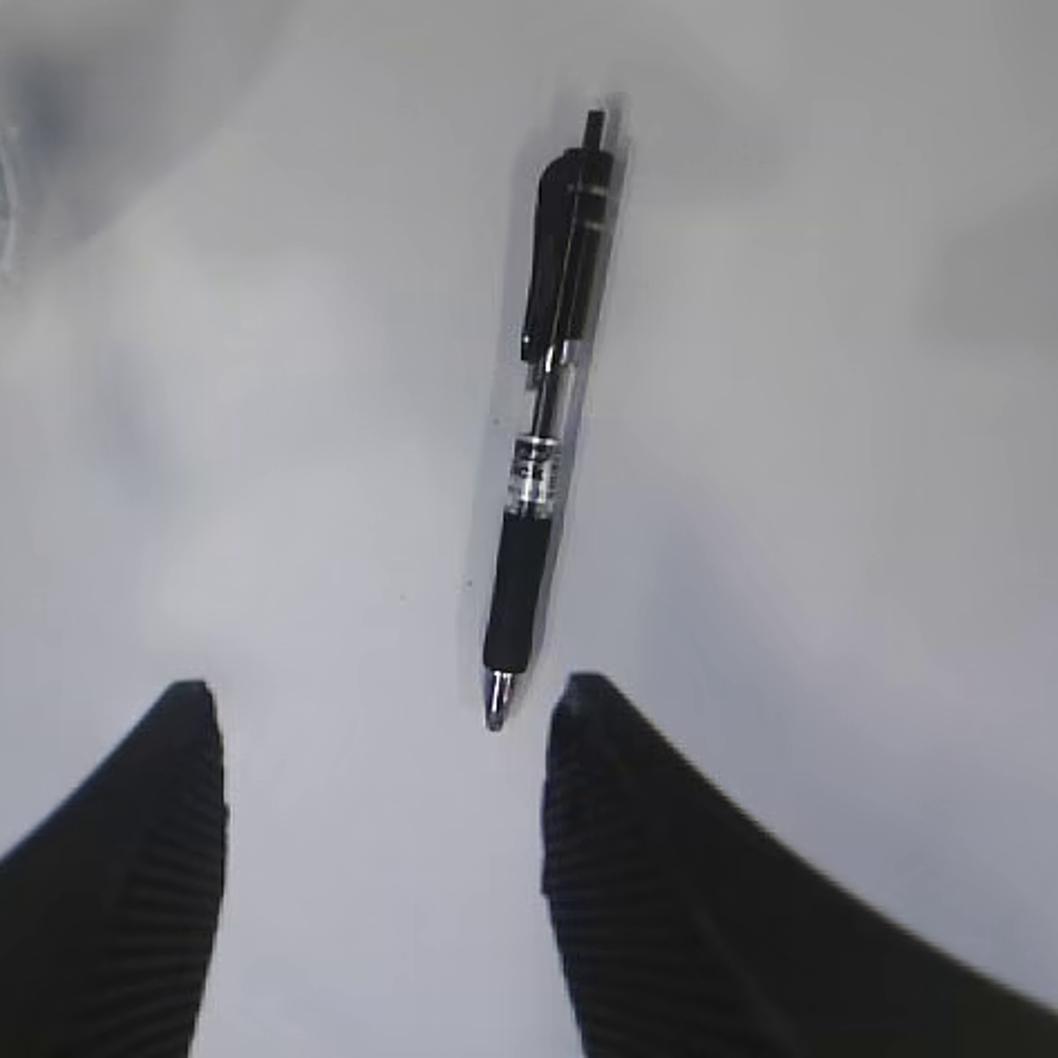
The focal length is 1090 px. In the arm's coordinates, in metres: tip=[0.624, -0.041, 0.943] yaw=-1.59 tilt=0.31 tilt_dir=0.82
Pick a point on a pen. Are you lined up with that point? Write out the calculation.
Pen: at (573, 197)
Going straight down, the gripper lands at: (507, 454)
Gap right in the image ≈ 0.013 m
Gap up in the image ≈ 0.059 m
Image right, in the arm's axes = (cos(yaw), sin(yaw)) = (cos(-1.59), sin(-1.59)) = (-0.019, -1.000)
Image up, in the arm's axes = (-sin(yaw), cos(yaw)) = (1.000, -0.019)
Move = gap right × image right + gap up × image up = 0.013 × (-0.019, -1.000) + 0.059 × (1.000, -0.019) = (0.059, -0.014) m
New position = tip + move = (0.624, -0.041) + (0.059, -0.014) = (0.683, -0.055) m
Distance to move = √(0.059² + (-0.014)²) = 0.061 m
Lined up (within 0.02 m)? 0.061 ≥ 0.02, so no
